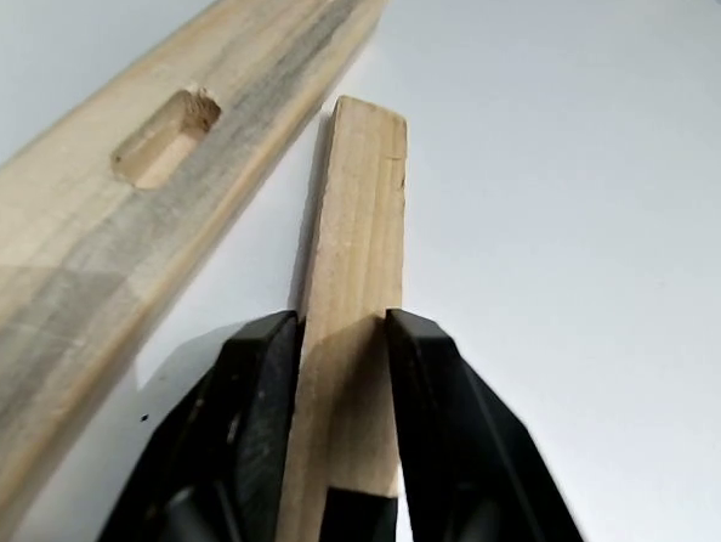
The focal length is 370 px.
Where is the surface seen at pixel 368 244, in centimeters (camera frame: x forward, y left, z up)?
(11.5, -0.2, 0.8)

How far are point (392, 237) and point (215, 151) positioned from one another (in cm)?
5.8

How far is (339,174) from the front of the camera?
0.126 meters

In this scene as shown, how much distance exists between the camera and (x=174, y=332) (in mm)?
100

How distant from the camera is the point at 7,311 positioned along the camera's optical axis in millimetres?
72

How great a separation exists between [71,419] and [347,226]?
0.083 metres

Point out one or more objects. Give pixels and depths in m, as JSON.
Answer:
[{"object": "long leg", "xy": [120, 229], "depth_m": 0.088}, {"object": "short stick", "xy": [357, 204], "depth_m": 0.122}]

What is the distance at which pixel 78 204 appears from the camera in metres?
0.088

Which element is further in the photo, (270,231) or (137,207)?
(270,231)

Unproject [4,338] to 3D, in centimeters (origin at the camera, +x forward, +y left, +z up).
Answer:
(7.0, 7.0, -1.3)

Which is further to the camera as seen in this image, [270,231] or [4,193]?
[270,231]

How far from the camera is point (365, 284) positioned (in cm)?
10.7

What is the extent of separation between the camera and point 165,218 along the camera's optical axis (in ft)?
0.307

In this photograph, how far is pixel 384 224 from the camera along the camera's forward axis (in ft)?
0.398

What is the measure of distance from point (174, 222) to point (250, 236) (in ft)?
0.100

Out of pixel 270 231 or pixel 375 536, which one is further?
pixel 270 231

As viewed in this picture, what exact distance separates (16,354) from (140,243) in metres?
0.032

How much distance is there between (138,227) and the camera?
0.090 meters
